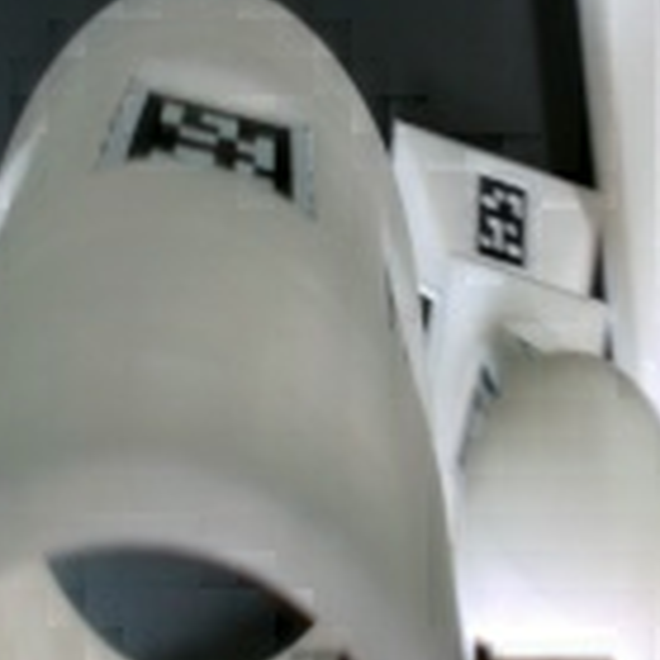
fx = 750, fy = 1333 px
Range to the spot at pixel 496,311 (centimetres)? 24.2
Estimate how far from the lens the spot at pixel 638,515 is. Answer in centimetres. 17.5
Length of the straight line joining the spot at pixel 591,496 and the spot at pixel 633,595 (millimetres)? 16
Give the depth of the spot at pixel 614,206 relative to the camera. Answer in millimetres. 279
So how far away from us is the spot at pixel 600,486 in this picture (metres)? 0.178
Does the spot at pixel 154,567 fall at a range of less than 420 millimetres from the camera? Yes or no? yes
